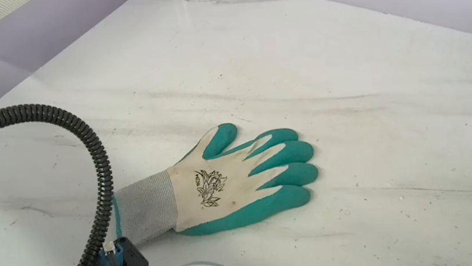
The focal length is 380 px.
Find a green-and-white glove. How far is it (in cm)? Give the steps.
Position in the image: (223, 189)
Opposite edges: (199, 141), (219, 231)
Size in pixels = sqrt((219 - 199)^2 + (231 - 141)^2) = 92 px
Actual size: about 10.6 cm
Depth = focal length * actual size / size in pixels = 380 * 10.6 / 92 = 43.8 cm
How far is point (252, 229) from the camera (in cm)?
38.9
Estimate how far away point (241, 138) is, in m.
0.47
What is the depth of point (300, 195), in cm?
38.8
